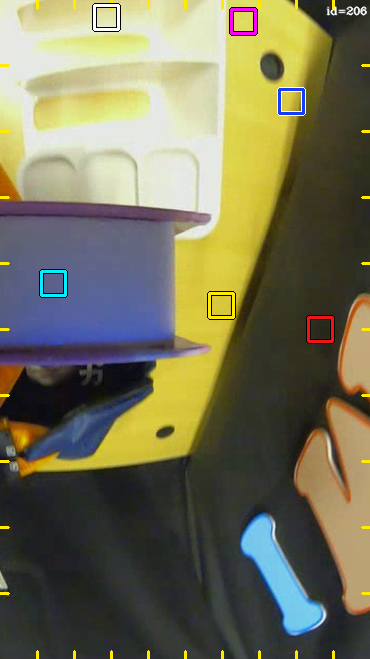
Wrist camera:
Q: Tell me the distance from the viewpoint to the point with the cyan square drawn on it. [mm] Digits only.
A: 77
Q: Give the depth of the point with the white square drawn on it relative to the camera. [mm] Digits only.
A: 285
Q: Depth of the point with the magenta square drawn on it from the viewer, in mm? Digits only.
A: 336
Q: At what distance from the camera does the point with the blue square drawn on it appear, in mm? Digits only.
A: 442
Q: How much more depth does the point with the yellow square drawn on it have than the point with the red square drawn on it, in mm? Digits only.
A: 285
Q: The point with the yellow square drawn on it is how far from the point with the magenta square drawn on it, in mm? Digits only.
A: 517
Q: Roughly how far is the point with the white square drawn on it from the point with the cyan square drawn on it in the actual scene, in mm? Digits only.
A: 458
